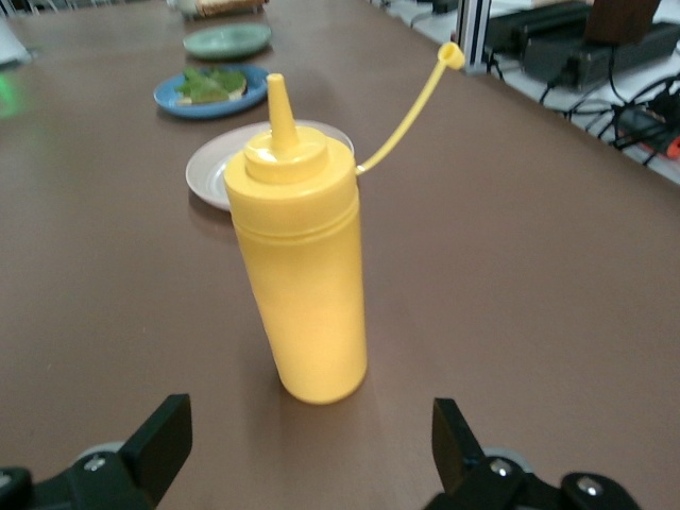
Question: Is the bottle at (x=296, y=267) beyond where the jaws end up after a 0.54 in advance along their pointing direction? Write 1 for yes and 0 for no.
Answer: 1

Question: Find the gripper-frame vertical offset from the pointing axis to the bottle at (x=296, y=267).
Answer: up by 2.1 in

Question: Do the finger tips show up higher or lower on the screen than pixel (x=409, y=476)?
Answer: higher

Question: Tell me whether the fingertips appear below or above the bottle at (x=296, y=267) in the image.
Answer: below

